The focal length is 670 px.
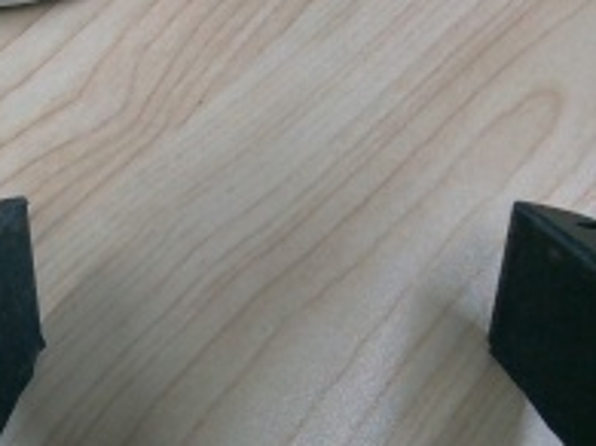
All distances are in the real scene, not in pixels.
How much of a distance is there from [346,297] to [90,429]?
4.5 cm

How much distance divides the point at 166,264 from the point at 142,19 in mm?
54

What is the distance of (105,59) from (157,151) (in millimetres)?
24

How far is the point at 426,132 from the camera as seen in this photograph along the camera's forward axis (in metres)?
0.12

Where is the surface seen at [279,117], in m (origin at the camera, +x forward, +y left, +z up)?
(0.123, 0.004, 0.019)

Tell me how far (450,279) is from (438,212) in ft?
0.04

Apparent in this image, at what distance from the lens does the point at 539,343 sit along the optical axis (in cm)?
8.4

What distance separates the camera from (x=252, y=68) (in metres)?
0.13

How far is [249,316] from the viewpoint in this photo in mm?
104

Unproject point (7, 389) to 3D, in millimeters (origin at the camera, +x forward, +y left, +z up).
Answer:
(77, 36, -20)

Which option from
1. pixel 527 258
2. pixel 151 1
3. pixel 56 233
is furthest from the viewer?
pixel 151 1

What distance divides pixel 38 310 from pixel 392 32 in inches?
3.40

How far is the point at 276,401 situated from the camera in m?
0.10

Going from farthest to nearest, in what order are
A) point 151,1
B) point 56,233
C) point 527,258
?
point 151,1
point 56,233
point 527,258

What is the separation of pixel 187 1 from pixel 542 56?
7.1 centimetres

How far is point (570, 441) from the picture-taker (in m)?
0.08

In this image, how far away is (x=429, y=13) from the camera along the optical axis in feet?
0.46

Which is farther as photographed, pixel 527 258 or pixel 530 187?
pixel 530 187

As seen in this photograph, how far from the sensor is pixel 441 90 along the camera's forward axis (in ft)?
0.43

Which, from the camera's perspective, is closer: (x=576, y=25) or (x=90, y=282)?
(x=90, y=282)

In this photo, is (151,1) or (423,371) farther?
(151,1)

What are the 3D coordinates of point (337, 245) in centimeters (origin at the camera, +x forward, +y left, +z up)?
(11.2, -0.6, -0.4)

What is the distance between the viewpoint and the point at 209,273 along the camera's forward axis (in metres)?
0.11
